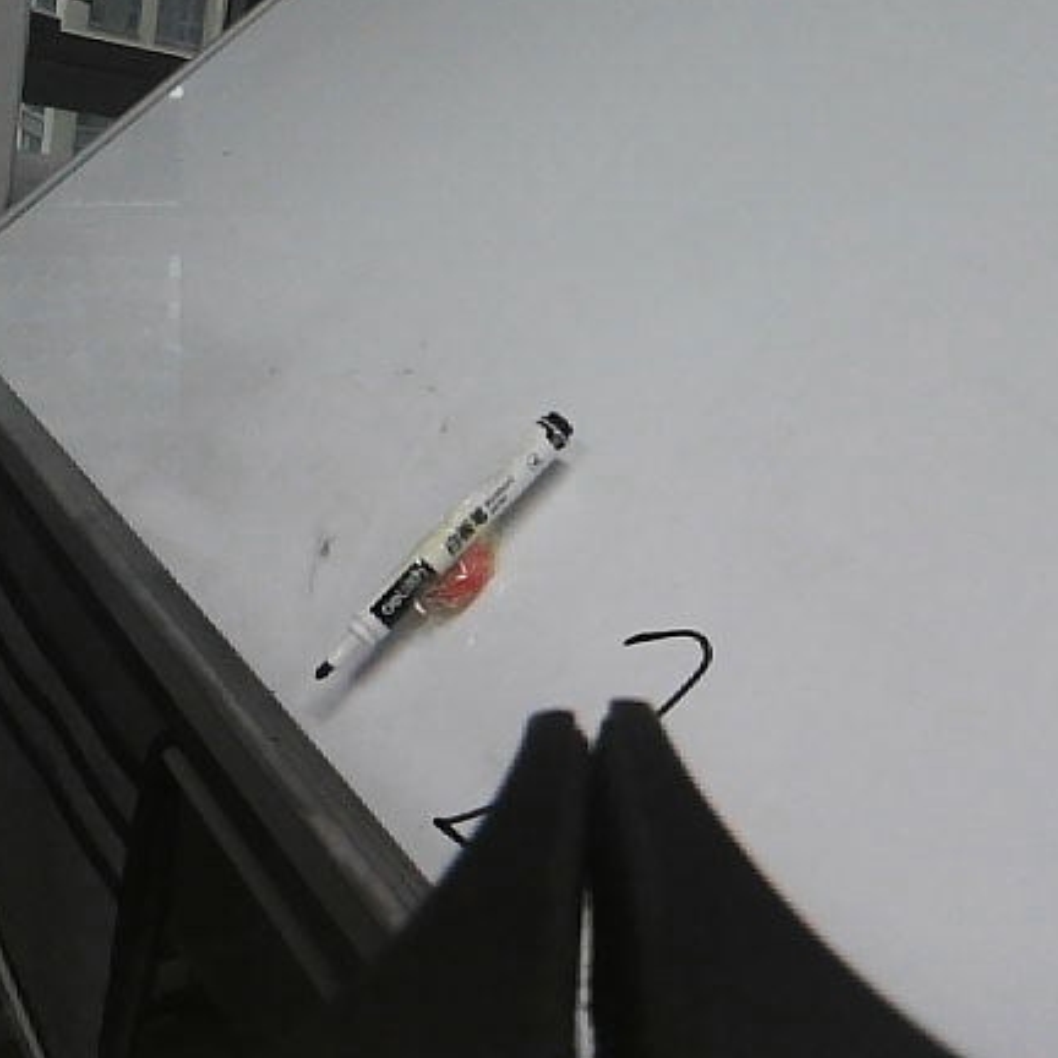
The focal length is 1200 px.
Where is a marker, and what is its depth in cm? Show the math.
Pixel: (483, 508)
Edges: (320, 676), (564, 422)
Span in the image = √((564 - 320)² + (676 - 422)²) = 352 px
Physical span ≈ 13.3 cm
Depth = focal length · physical span / span in the image = 1200 · 13.3 / 352 = 45.3 cm
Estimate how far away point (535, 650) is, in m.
0.434
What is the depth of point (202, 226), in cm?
74.7
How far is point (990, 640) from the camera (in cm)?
36.2
